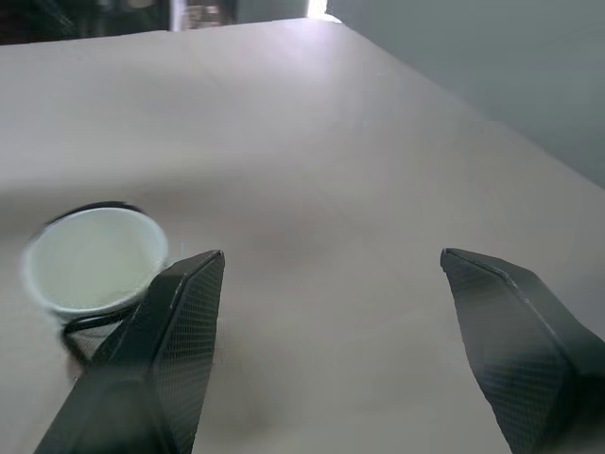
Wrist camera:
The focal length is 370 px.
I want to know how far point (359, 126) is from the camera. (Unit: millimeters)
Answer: Along the camera's viewing axis, point (359, 126) is 554 mm out.
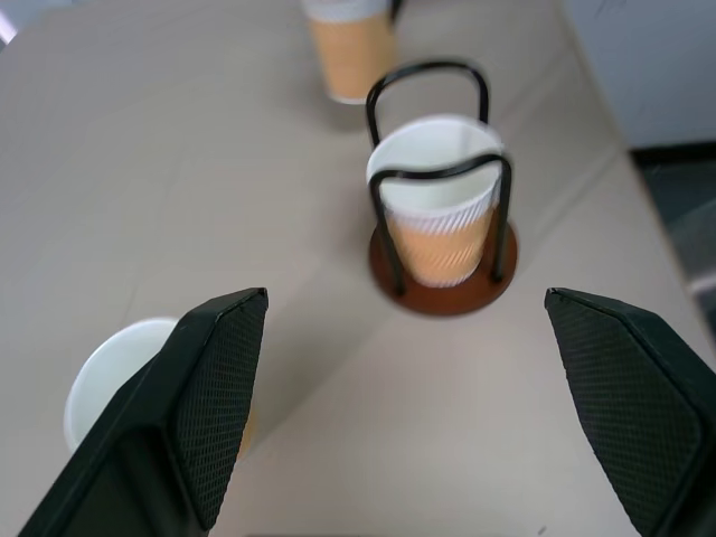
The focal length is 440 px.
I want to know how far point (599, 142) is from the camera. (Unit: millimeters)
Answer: Along the camera's viewing axis, point (599, 142) is 343 mm out.
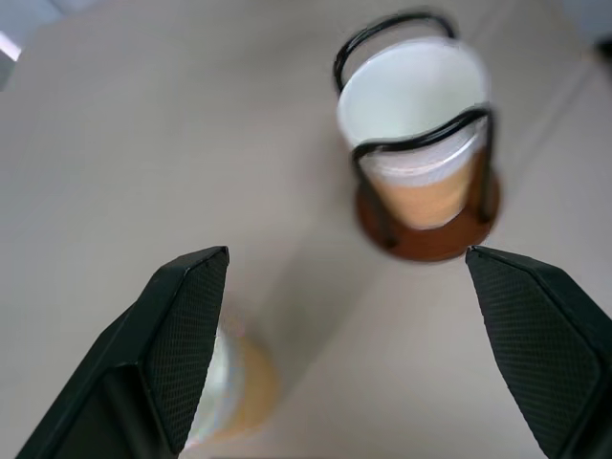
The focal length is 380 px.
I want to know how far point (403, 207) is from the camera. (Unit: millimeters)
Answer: Along the camera's viewing axis, point (403, 207) is 235 mm out.
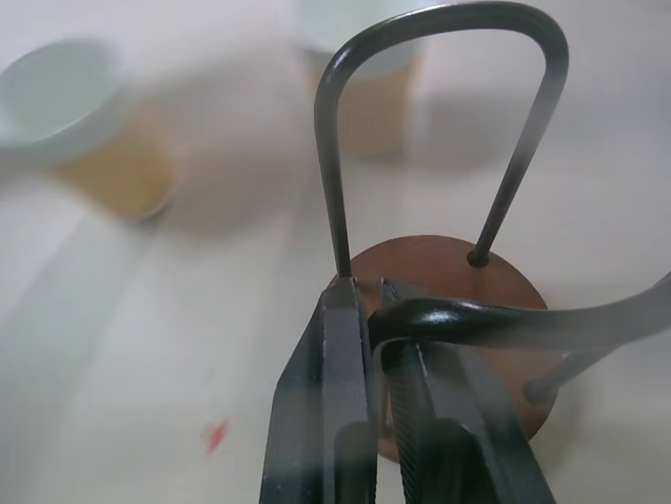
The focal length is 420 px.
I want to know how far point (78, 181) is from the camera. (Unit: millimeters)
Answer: Along the camera's viewing axis, point (78, 181) is 225 mm out.
